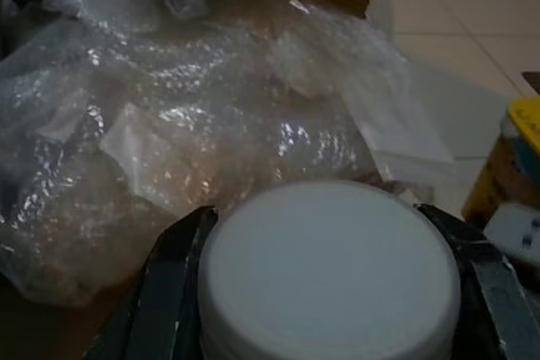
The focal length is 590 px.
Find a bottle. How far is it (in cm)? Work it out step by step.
Pixel: (331, 285)
Endpoints: (203, 345), (449, 348)
Span in pixels = sqrt((449 - 203)**2 + (348 - 345)**2) = 246 px
Real span ~ 3.1 cm
Depth = focal length * real span / span in pixels = 590 * 3.1 / 246 = 7.4 cm
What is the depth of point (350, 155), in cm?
73.0
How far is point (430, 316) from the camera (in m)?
0.072
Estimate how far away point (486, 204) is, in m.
1.092
